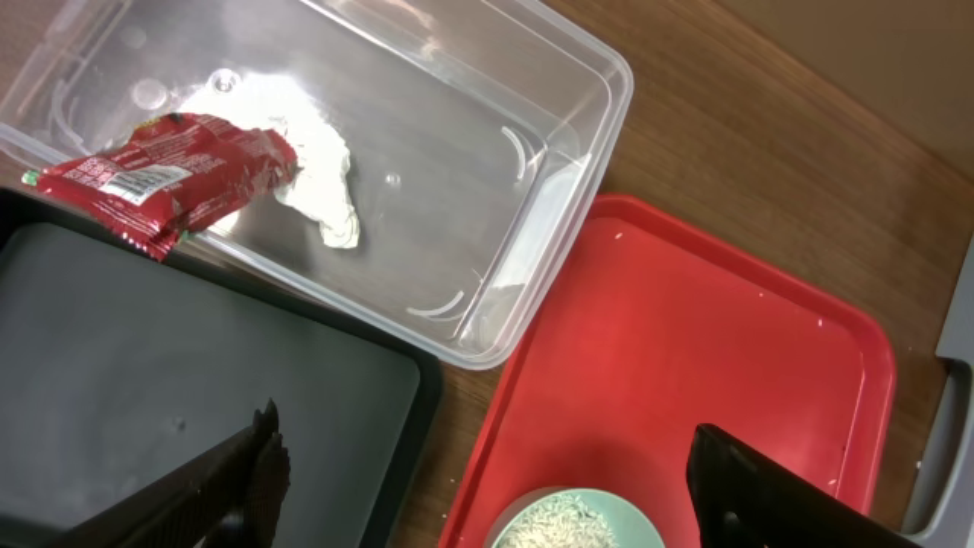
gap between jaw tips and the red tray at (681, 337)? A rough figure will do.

0.30 m

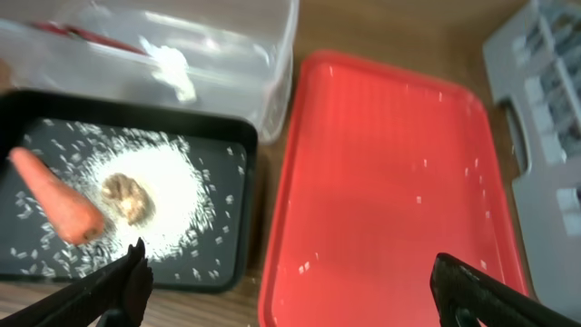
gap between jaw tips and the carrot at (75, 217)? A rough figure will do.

0.24 m

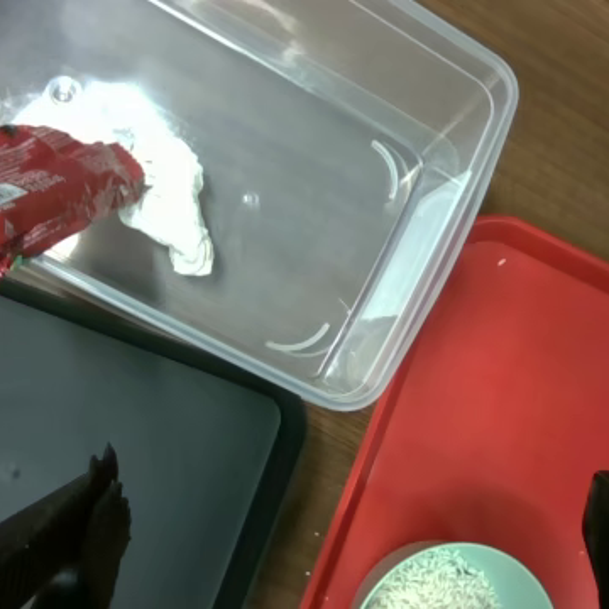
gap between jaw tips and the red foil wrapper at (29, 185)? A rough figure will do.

0.20 m

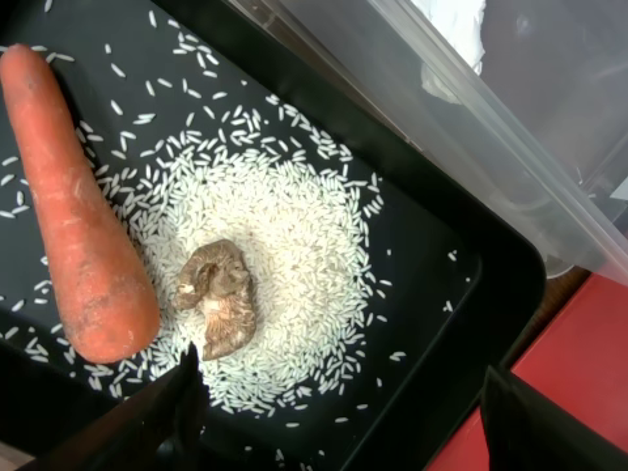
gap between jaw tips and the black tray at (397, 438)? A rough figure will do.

0.14 m

